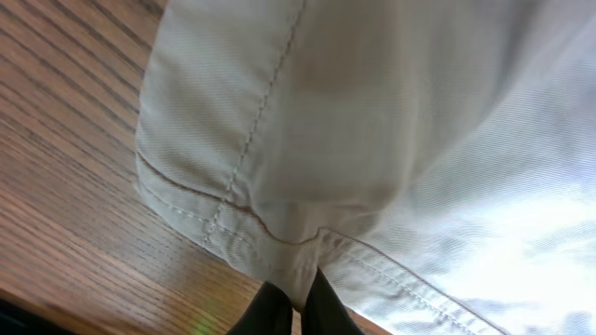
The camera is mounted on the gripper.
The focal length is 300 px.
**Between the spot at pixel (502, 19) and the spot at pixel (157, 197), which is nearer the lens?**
the spot at pixel (502, 19)

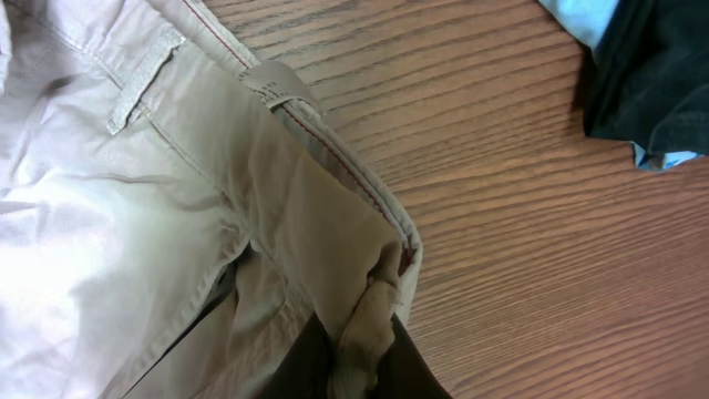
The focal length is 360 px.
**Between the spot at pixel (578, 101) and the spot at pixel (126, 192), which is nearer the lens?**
the spot at pixel (126, 192)

